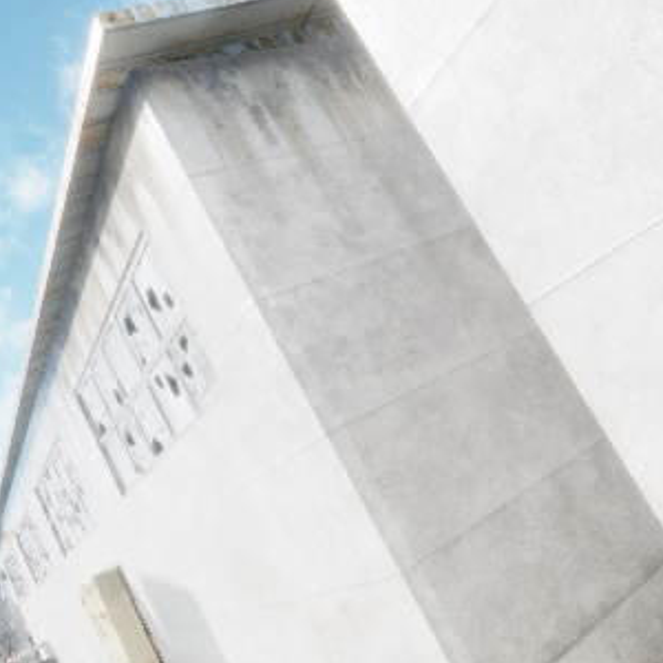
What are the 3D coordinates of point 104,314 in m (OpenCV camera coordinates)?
(-3.21, -0.22, 9.70)

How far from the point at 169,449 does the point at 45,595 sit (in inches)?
704

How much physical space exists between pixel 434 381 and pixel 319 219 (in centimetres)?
197

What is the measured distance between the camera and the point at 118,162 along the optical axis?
7.76 meters

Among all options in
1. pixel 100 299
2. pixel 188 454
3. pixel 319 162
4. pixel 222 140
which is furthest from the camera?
pixel 100 299

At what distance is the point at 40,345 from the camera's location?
12.1m

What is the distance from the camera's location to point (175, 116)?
22.7ft

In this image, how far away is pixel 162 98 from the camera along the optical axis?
6919 mm

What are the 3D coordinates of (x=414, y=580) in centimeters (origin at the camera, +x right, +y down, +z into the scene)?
(68, 212, 601)

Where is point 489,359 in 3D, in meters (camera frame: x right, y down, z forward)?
(1.59, 0.30, 7.44)

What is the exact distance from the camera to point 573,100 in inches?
139

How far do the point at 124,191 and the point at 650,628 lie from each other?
7.03 metres

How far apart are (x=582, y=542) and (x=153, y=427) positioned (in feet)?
56.2

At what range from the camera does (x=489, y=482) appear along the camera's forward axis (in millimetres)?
6795

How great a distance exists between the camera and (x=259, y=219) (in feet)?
22.5

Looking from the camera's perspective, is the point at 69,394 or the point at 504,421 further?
the point at 69,394

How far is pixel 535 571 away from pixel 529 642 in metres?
0.63

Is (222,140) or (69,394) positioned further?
(69,394)

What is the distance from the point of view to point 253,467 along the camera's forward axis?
755 cm

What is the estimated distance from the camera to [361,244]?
24.0 ft

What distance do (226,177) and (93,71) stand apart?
1566mm

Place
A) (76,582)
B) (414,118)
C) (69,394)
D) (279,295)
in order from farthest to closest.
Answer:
1. (76,582)
2. (69,394)
3. (279,295)
4. (414,118)

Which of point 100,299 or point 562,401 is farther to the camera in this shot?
point 100,299
